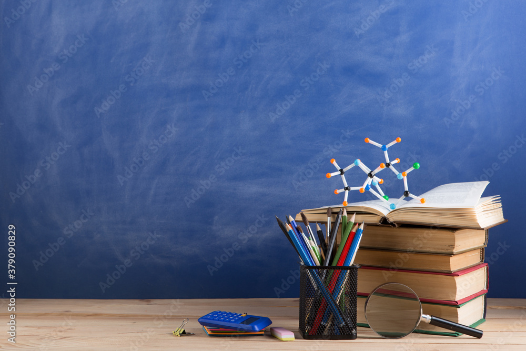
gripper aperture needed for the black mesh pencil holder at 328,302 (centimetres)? 7.7 centimetres
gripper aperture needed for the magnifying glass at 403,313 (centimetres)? 7.2 centimetres
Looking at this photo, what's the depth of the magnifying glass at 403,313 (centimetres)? 83.2 centimetres
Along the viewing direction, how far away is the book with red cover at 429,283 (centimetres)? 85.6 centimetres
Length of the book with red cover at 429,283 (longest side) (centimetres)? 18.6 centimetres
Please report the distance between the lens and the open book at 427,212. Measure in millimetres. 833 millimetres
